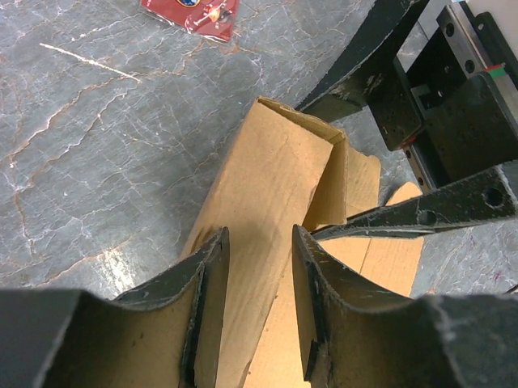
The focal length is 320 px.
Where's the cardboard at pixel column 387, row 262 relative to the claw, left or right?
Right.
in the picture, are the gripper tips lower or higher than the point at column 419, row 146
In the picture, the gripper tips appear lower than the point at column 419, row 146.
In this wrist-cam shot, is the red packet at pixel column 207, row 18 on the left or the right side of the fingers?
Pretty sure it's left.
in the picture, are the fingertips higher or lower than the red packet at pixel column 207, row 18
In the picture, the fingertips appear lower than the red packet at pixel column 207, row 18.
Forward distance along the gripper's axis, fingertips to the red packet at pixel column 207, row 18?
0.188 meters or so.
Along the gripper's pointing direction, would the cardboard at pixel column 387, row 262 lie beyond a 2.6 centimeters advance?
yes
